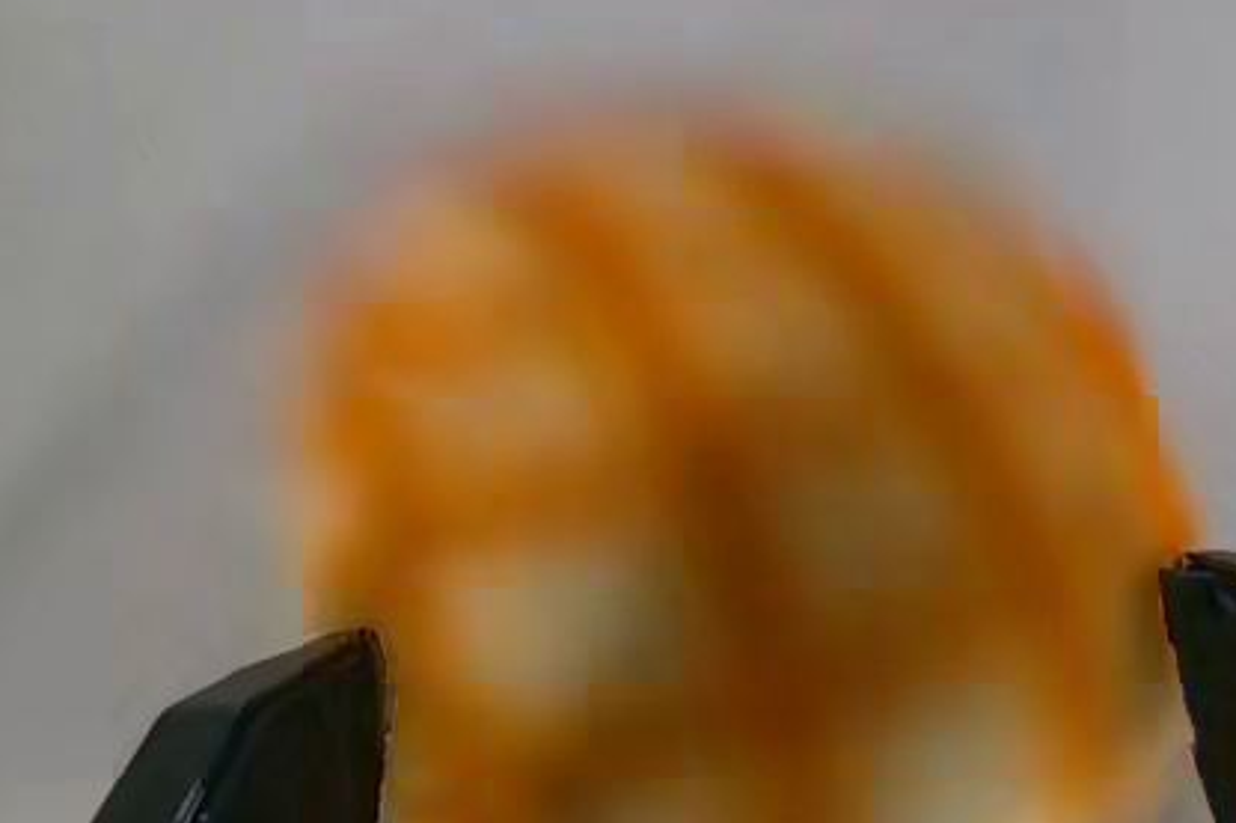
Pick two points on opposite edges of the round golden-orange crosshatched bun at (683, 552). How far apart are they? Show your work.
Actual size ≈ 8.0 cm
Opposite edges: (304, 570), (1194, 530)
Apparent size = √((1194 − 304)² + (570 − 530)²) = 891 px
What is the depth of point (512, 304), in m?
0.10
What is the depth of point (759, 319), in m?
0.10
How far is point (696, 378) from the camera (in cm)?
9.9
